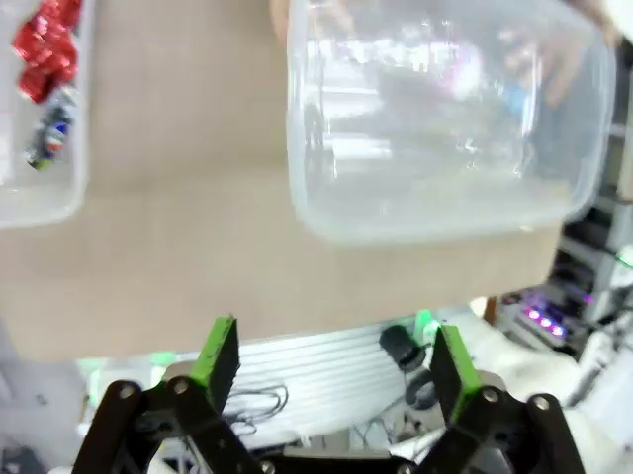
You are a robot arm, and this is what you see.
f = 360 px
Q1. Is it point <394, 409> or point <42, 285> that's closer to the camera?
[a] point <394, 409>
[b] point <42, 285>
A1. b

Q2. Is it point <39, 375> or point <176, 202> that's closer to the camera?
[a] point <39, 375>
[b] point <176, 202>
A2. b

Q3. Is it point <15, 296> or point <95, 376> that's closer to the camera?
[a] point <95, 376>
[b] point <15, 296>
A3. b

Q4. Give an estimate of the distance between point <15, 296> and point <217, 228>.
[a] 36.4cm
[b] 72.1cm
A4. a

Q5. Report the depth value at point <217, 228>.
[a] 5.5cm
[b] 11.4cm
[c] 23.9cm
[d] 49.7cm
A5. d

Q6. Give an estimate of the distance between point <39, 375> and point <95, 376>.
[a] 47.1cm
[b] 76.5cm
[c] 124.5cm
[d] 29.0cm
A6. c

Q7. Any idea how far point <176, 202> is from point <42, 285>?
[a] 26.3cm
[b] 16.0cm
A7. a

